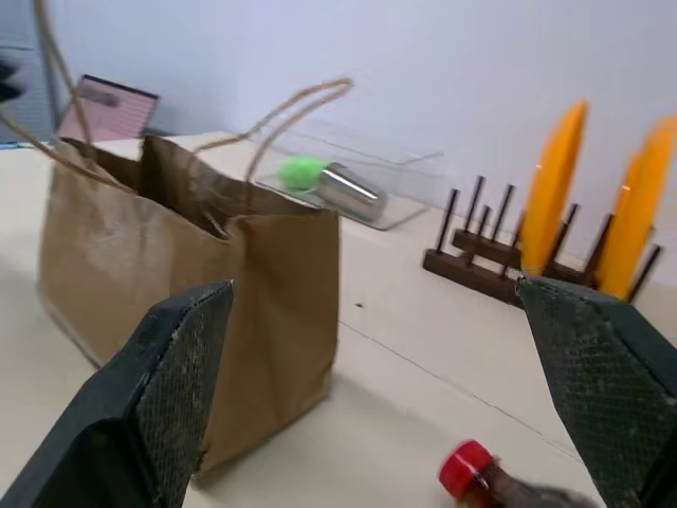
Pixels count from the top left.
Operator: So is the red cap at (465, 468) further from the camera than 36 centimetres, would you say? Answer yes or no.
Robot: No
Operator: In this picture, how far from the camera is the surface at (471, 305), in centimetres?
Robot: 44.0 centimetres
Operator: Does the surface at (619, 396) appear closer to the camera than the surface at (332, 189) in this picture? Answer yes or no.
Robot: Yes
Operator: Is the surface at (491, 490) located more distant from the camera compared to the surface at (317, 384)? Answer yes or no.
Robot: No
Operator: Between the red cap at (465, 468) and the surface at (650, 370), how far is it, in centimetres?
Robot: 17.4 centimetres
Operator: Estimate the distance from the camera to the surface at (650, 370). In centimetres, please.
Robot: 6.1 centimetres
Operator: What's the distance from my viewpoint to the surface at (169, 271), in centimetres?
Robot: 20.5 centimetres
